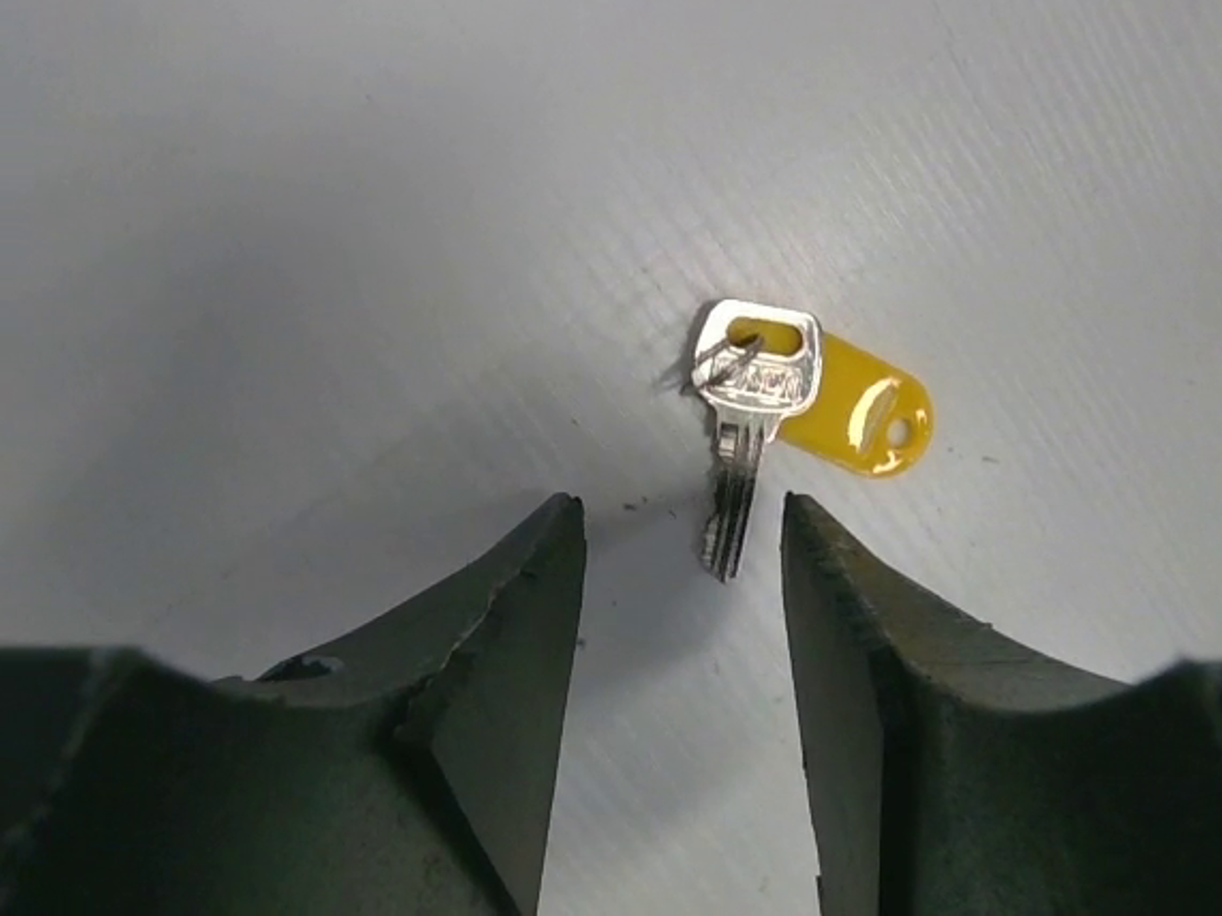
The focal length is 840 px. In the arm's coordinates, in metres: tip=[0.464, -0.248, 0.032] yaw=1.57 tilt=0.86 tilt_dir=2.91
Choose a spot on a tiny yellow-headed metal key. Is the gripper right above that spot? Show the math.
Tiny yellow-headed metal key: pixel (867, 424)
Going straight down, the gripper lands at: (675, 504)
Offset right in the picture ≈ 0.038 m
Offset up in the picture ≈ 0.014 m
Picture right, in the arm's axes = (cos(yaw), sin(yaw)) = (cos(1.57), sin(1.57)) = (0.001, 1.000)
Picture up, in the arm's axes = (-sin(yaw), cos(yaw)) = (-1.000, 0.001)
Move = offset right × picture right + offset up × picture up = 0.038 × (0.001, 1.000) + 0.014 × (-1.000, 0.001) = (-0.014, 0.038) m
Goal = tip + move = (0.464, -0.248) + (-0.014, 0.038) = (0.450, -0.210) m
Distance to move = √((-0.014)² + 0.038²) = 0.040 m
Lined up (within 0.02 m)? 0.040 ≥ 0.02, so no
